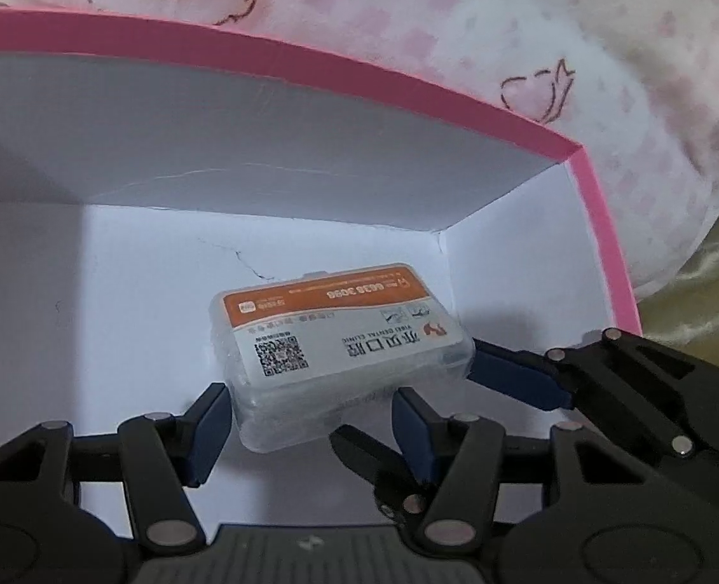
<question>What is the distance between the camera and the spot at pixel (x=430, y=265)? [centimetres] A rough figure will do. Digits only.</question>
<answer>27</answer>
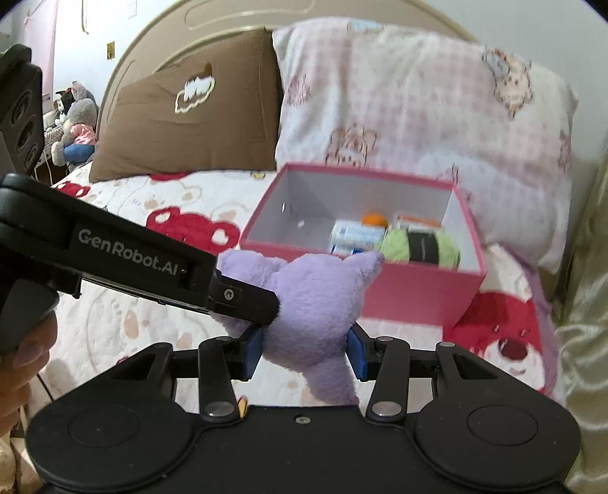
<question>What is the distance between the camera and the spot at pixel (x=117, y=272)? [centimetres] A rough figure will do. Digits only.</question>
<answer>6</answer>
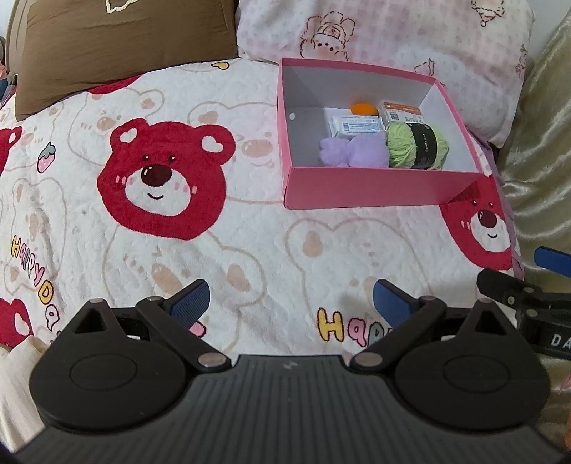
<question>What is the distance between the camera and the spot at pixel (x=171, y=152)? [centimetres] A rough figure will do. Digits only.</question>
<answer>39</answer>
